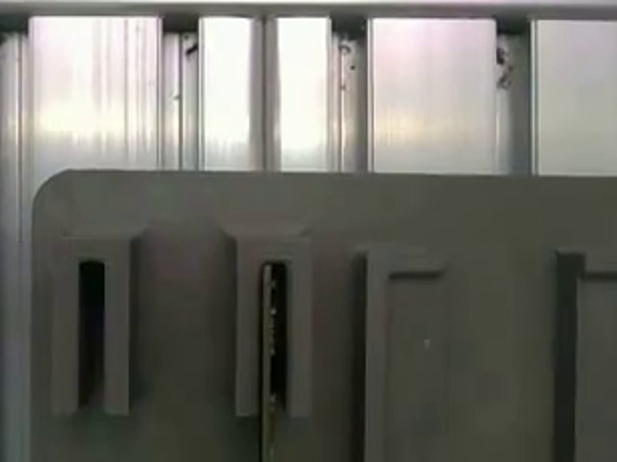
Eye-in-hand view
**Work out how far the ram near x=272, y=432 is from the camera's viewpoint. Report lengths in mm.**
178 mm

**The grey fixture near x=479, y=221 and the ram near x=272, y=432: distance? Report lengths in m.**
0.07 m

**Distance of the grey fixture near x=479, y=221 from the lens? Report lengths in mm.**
188 mm

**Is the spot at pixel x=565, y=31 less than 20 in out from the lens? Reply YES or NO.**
YES

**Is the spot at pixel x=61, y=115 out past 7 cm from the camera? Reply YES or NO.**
YES

